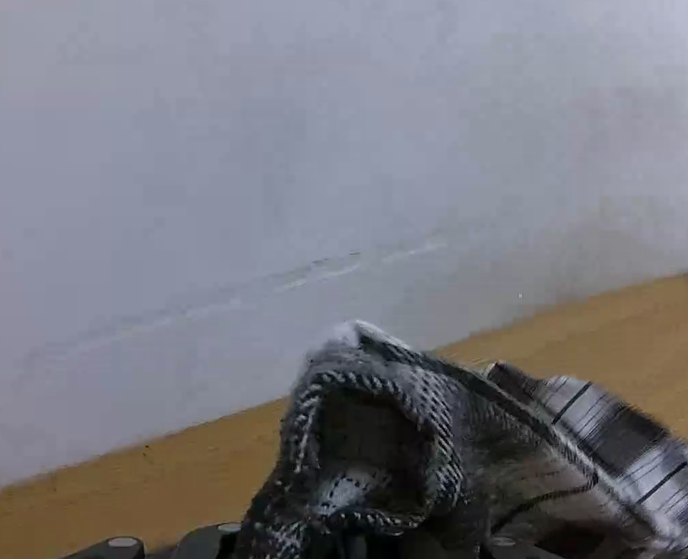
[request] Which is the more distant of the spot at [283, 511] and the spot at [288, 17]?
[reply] the spot at [288, 17]
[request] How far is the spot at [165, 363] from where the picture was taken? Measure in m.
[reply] 0.576 meters
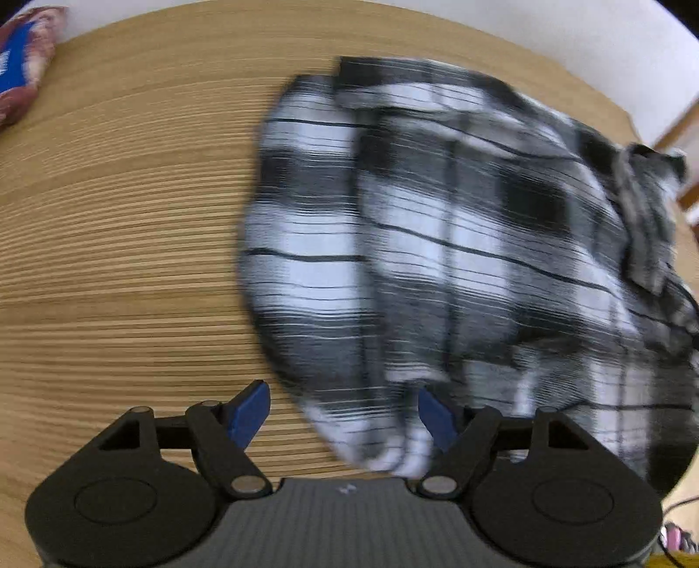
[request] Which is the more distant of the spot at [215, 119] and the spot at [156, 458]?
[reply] the spot at [215, 119]
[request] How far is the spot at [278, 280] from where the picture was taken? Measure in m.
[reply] 0.178 meters
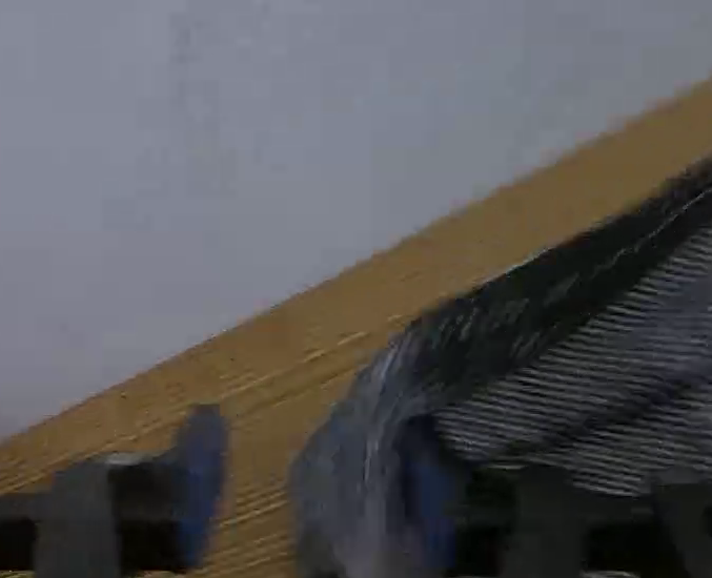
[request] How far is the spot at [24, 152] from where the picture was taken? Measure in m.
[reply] 0.380 meters
